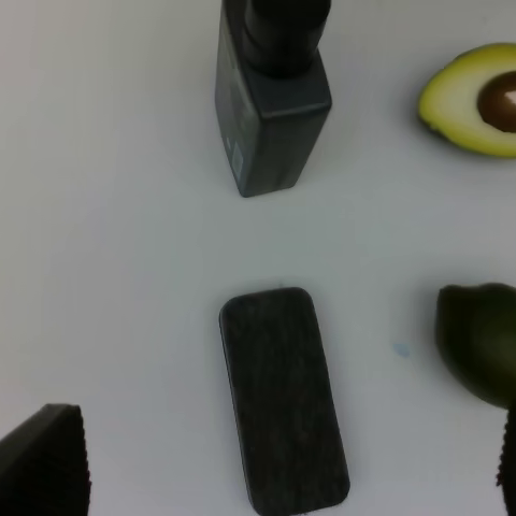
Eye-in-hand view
If a vertical line swept across the image from right to left, which would it hit last: the avocado seen at (509, 342) or the pump bottle seen at (269, 109)? the pump bottle
If paint floods the photo upward from the bottom, does the pump bottle seen at (269, 109) stay clear of it longer than the eraser seen at (283, 398)? yes
If a loop walks image rows from top to bottom, which of the pump bottle seen at (269, 109) or the eraser seen at (283, 398) does it hit last? the eraser
In a top-bottom mirrored copy of this photo, which side shows the avocado seen at (509, 342), left or right? right
